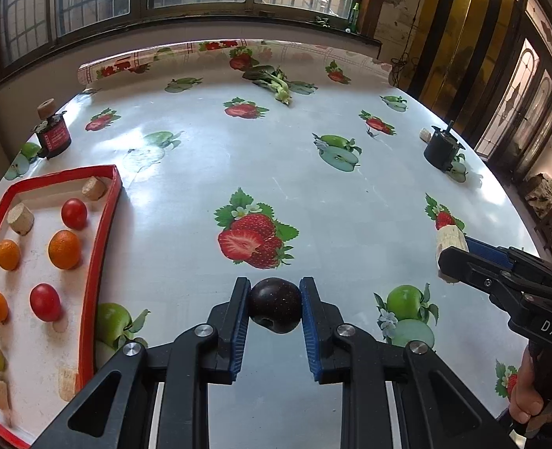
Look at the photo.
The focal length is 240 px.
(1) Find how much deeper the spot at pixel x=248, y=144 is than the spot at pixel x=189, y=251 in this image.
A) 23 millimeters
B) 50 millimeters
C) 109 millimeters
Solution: C) 109 millimeters
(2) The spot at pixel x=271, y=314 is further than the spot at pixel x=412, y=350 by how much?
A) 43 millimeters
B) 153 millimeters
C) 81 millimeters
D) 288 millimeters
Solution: A) 43 millimeters
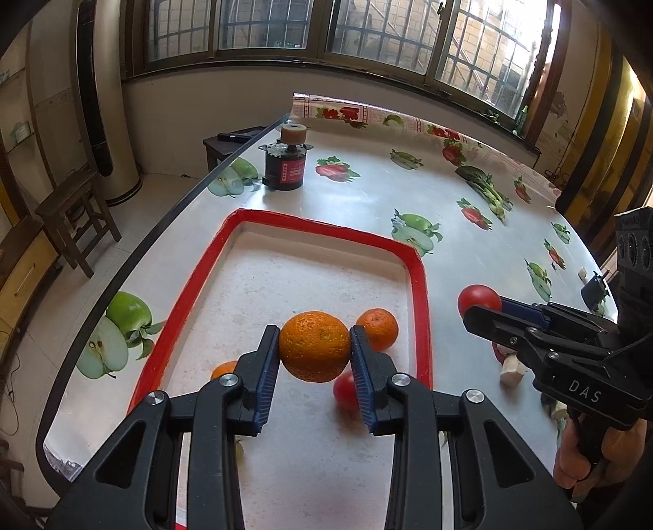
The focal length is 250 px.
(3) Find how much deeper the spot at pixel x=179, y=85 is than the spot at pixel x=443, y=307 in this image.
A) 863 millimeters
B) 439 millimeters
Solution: A) 863 millimeters
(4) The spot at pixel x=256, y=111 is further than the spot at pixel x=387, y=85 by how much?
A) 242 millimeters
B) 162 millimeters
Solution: A) 242 millimeters
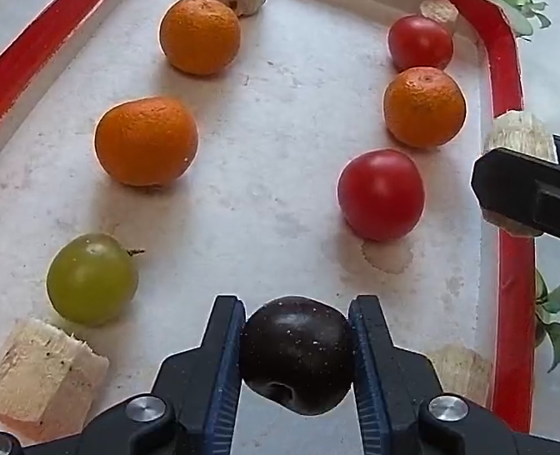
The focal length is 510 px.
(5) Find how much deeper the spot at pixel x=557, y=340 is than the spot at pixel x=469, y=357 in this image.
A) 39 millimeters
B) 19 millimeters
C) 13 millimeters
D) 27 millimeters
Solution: A) 39 millimeters
